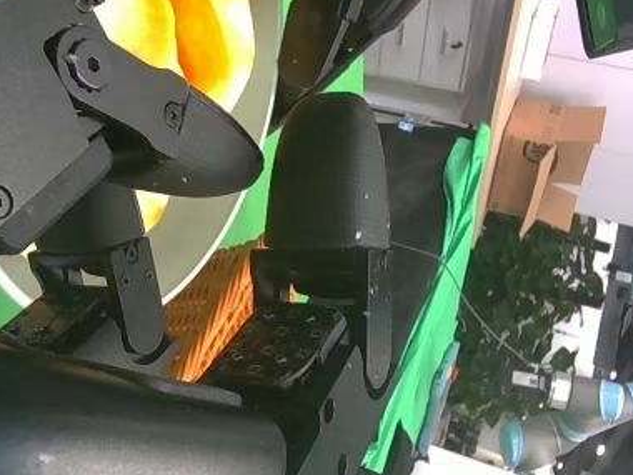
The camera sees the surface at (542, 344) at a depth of 453.6 cm.
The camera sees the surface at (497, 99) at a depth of 218.0 cm.
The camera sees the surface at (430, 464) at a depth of 199.9 cm.
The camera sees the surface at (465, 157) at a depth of 136.8 cm.
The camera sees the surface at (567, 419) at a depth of 137.4 cm.
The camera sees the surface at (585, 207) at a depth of 287.3 cm.
